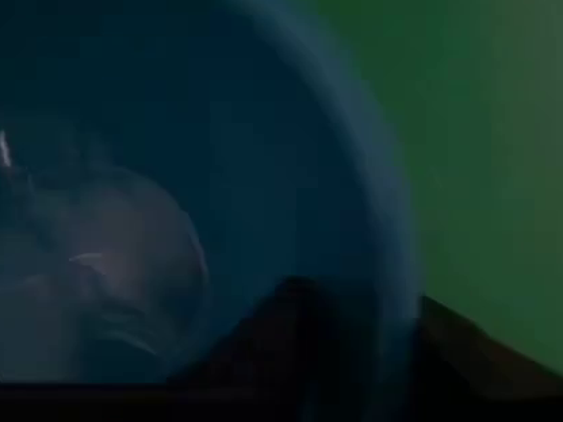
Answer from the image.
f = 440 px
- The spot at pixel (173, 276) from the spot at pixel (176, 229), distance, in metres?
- 0.013 m
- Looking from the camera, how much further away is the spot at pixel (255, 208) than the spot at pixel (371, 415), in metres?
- 0.033 m
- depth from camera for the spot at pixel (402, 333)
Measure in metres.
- 0.081 m
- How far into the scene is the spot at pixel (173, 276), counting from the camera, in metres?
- 0.126 m
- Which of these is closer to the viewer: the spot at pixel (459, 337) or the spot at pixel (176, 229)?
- The spot at pixel (459, 337)
